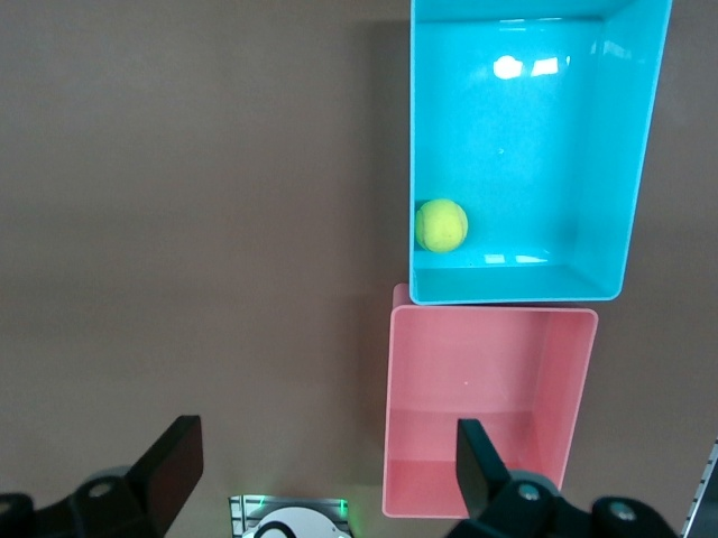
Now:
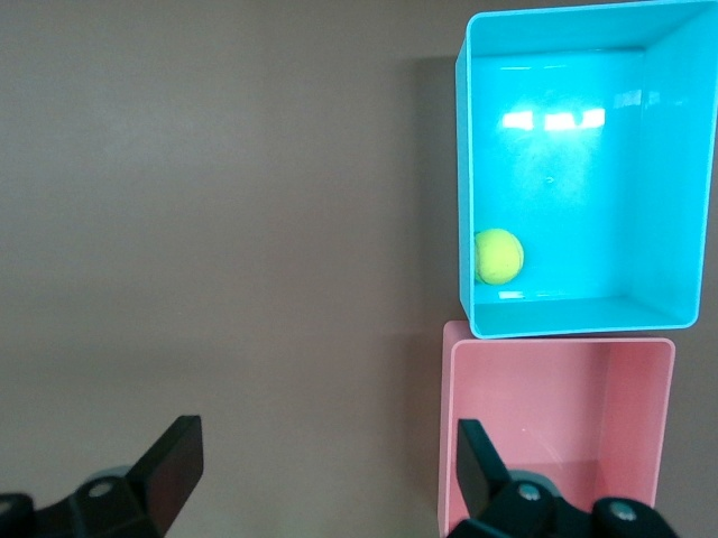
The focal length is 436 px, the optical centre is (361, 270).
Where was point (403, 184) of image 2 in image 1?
[356, 151]
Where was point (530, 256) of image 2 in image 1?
[476, 224]
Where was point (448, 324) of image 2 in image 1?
[397, 286]
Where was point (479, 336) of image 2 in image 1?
[418, 303]
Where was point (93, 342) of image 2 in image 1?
[64, 294]
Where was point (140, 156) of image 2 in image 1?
[96, 115]
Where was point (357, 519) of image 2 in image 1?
[313, 454]
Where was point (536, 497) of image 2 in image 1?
on the gripper
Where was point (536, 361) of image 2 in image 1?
[479, 322]
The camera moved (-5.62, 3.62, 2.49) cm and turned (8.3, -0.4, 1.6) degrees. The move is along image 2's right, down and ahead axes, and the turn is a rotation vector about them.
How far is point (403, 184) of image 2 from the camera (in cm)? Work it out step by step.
Same point in image 1: (356, 151)
Lens distortion: small
With the camera's turn undone = (356, 151) rotated by (-8.3, 0.4, -1.6) degrees = (357, 217)
Parallax in x = 357 - 403 = -46 px
Pixels from centre = 357 - 361 = -4 px
Depth = (focal length * move right - pixels from centre * move ahead) / parallax = (436 * (-5.62) - (-4) * 2.49) / (-46) = (-2450.32 - (-9.96)) / (-46) = -2440.36 / (-46) = 53.1 cm
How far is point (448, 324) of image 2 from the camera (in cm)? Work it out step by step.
Same point in image 1: (397, 286)
Lens distortion: small
With the camera's turn undone = (397, 286) rotated by (-8.3, 0.4, -1.6) degrees = (402, 349)
Parallax in x = 402 - 448 = -46 px
Pixels from centre = 402 - 361 = 41 px
Depth = (focal length * move right - pixels from centre * move ahead) / parallax = (436 * (-5.62) - 41 * 2.49) / (-46) = (-2450.32 - 102.09) / (-46) = -2552.41 / (-46) = 55.5 cm
